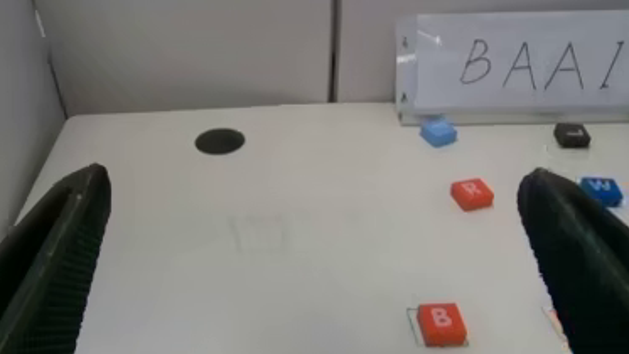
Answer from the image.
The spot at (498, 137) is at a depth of 66.0 cm.
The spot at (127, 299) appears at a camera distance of 44.0 cm.
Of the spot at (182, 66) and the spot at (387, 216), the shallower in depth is the spot at (387, 216).
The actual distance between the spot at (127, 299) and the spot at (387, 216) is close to 25.4 cm.
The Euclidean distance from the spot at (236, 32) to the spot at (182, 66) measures 8.2 cm.
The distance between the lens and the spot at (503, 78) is 68.3 cm.
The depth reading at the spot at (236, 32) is 66.4 cm.
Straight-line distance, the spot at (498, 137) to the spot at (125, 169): 43.2 cm.
